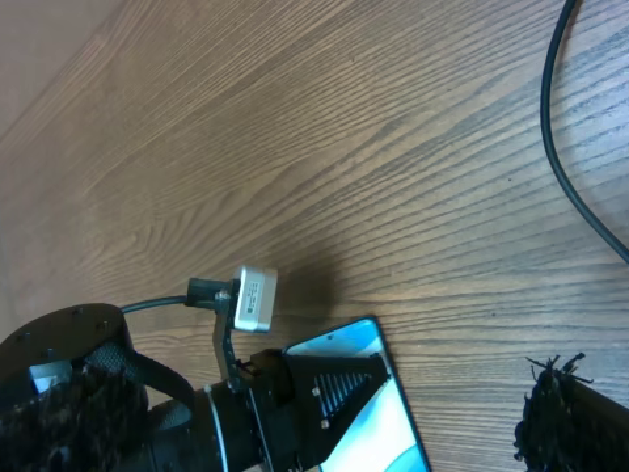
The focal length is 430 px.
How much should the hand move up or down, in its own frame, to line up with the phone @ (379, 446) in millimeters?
It's 206 mm down.

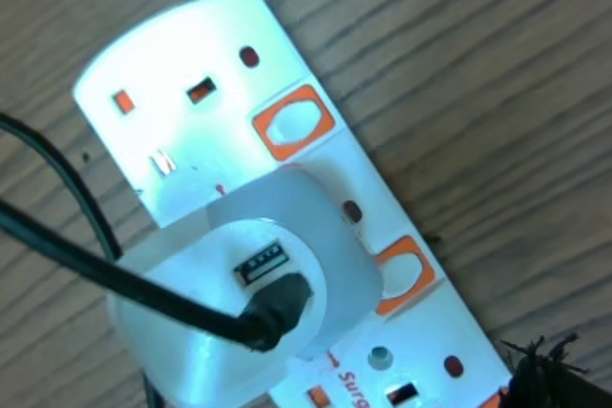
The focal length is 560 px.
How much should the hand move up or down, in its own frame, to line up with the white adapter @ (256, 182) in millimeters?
It's 10 mm up.

